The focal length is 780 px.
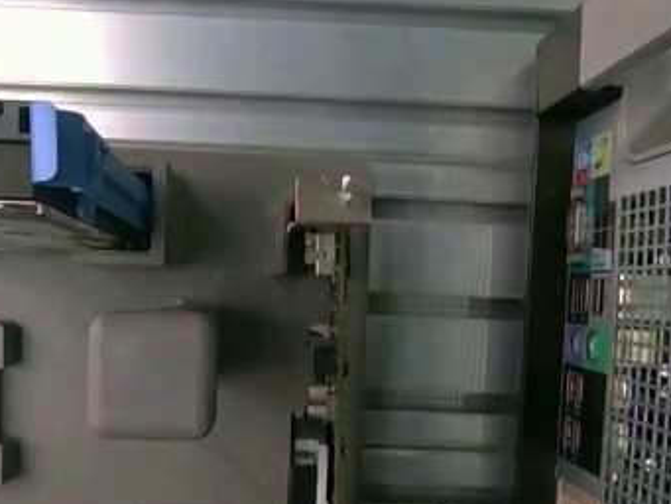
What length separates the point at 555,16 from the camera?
336 mm

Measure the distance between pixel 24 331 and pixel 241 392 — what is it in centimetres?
9.1

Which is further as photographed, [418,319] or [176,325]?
[418,319]

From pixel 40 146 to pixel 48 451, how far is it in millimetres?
189

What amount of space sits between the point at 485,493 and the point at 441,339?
0.221 ft

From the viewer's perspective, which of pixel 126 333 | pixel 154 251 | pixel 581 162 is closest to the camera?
pixel 126 333

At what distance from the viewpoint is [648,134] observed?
0.27 m

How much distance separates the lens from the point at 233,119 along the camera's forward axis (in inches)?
12.70

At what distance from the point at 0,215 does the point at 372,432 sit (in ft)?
0.64

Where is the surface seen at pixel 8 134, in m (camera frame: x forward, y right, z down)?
(0.162, -0.070, -0.025)

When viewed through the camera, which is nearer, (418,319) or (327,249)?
(327,249)

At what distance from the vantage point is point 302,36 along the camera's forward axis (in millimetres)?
327

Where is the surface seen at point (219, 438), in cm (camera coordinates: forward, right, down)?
(30.9, -4.8, 7.6)

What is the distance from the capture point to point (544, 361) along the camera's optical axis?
313 millimetres

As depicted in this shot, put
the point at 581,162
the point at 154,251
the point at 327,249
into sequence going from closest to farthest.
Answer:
the point at 327,249 < the point at 154,251 < the point at 581,162

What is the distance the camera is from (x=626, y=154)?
0.903 feet

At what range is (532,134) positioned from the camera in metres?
0.33

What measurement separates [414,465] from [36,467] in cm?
15.6

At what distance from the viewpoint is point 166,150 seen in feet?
1.03

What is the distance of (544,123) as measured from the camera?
319 millimetres

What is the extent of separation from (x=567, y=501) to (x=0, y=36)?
293 millimetres

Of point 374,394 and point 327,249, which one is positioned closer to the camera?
point 327,249

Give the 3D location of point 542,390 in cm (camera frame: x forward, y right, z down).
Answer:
(31.3, 8.2, 5.6)
